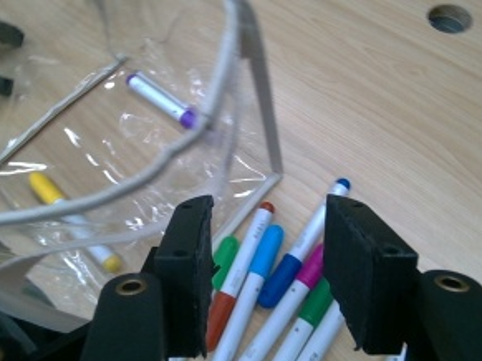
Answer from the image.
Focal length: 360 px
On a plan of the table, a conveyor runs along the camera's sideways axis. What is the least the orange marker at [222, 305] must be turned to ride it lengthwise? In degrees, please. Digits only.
67
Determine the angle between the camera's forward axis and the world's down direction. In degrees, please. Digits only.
28
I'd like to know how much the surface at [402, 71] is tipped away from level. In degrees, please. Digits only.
0
